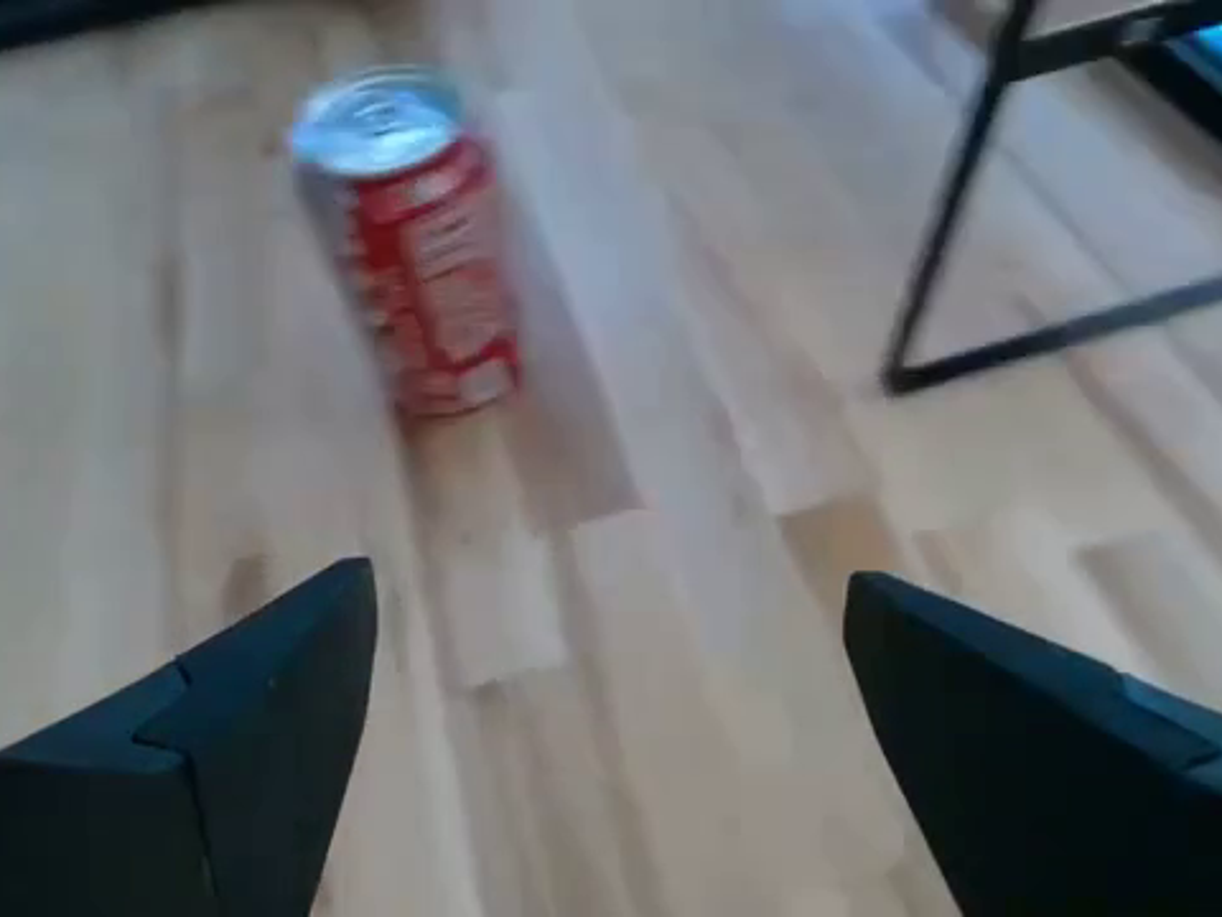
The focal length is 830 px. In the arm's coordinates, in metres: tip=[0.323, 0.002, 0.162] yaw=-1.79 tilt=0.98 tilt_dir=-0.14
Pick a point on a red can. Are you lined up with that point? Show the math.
Red can: at (423, 243)
Going straight down, the gripper lands at: (649, 848)
Offset right in the image: about -0.060 m
Offset up in the image: about 0.159 m
Image right, in the arm's axes = (cos(yaw), sin(yaw)) = (cos(-1.79), sin(-1.79)) = (-0.217, -0.976)
Image up, in the arm's axes = (-sin(yaw), cos(yaw)) = (0.976, -0.217)
Move = offset right * image right + offset up * image up = -0.060 * (-0.217, -0.976) + 0.159 * (0.976, -0.217) = (0.168, 0.024) m
New position = tip + move = (0.323, 0.002) + (0.168, 0.024) = (0.491, 0.026) m
Length of the move = sqrt(0.168^2 + 0.024^2) = 0.170 m
Lined up (within 0.02 m)? 0.170 >= 0.02, so no
